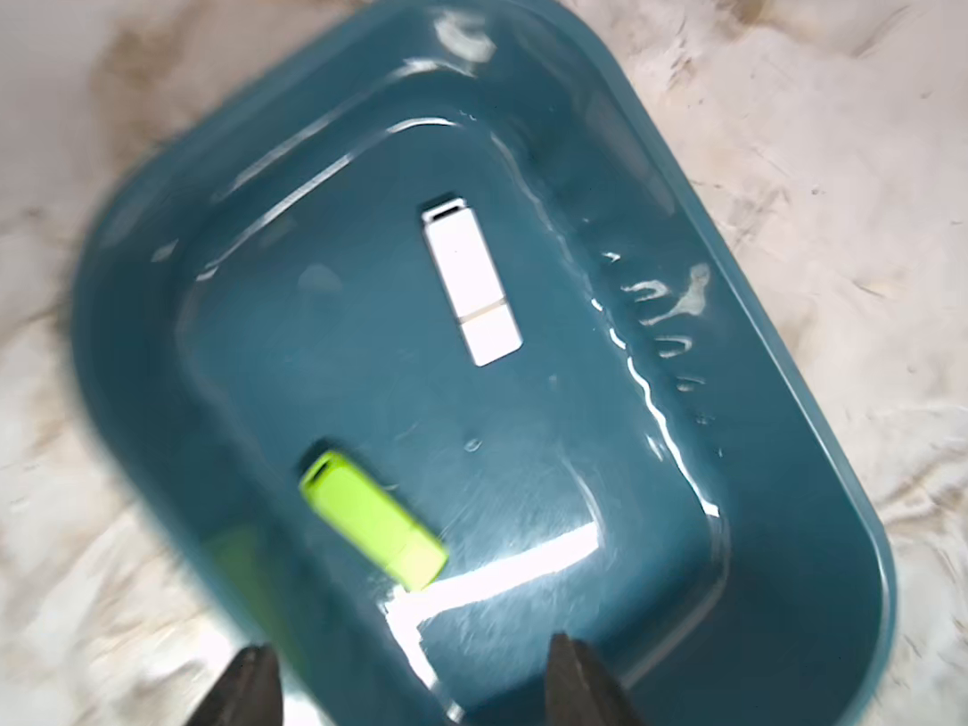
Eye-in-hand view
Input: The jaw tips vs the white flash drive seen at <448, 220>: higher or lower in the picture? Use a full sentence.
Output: The jaw tips are lower in the picture.
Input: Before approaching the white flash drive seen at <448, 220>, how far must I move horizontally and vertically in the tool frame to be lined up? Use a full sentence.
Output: Aligning the claw with the white flash drive seen at <448, 220> in the gripper frame takes 0.4 inches to the right and 0.9 inches up.
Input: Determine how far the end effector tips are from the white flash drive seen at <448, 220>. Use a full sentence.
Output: The Euclidean distance from the gripper fingertips to the white flash drive seen at <448, 220> is 5.7 inches.
